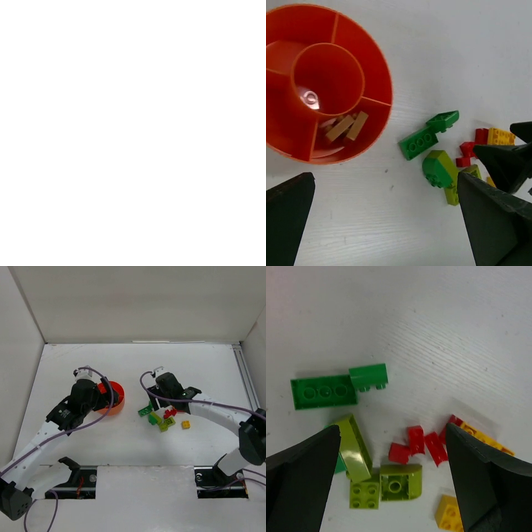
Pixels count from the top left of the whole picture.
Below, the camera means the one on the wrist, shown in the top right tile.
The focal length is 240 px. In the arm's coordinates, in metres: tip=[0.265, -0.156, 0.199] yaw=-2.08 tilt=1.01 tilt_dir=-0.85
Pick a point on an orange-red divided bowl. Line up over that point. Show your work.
Orange-red divided bowl: at (274, 105)
Spot straight below the gripper: (319, 168)
Gap right in the picture ≈ -0.056 m
Gap up in the picture ≈ 0.073 m
Picture right, in the arm's axes = (cos(yaw), sin(yaw)) = (cos(-2.08), sin(-2.08)) = (-0.487, -0.873)
Picture up, in the arm's axes = (-sin(yaw), cos(yaw)) = (0.873, -0.487)
Move = gap right * picture right + gap up * picture up = -0.056 * (-0.487, -0.873) + 0.073 * (0.873, -0.487) = (0.091, 0.013) m
New position = tip + move = (0.265, -0.156) + (0.091, 0.013) = (0.356, -0.143) m
Length of the move = sqrt(0.091^2 + 0.013^2) = 0.092 m
Already lined up (within 0.02 m)? 0.092 >= 0.02, so no
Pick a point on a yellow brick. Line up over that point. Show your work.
Yellow brick: at (500, 136)
Spot straight below the gripper: (319, 168)
Gap right in the picture ≈ 0.308 m
Gap up in the picture ≈ 0.050 m
Picture right, in the arm's axes = (cos(yaw), sin(yaw)) = (cos(-2.08), sin(-2.08)) = (-0.487, -0.873)
Picture up, in the arm's axes = (-sin(yaw), cos(yaw)) = (0.873, -0.487)
Move = gap right * picture right + gap up * picture up = 0.308 * (-0.487, -0.873) + 0.050 * (0.873, -0.487) = (-0.106, -0.293) m
New position = tip + move = (0.265, -0.156) + (-0.106, -0.293) = (0.159, -0.449) m
Length of the move = sqrt((-0.106)^2 + (-0.293)^2) = 0.312 m
Already lined up (within 0.02 m)? 0.312 >= 0.02, so no
